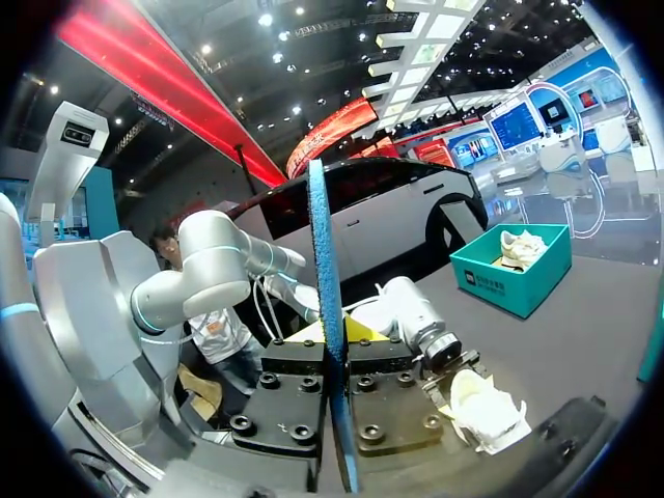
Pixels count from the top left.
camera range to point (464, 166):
631cm
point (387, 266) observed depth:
274cm
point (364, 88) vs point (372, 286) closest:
Point (372, 286)
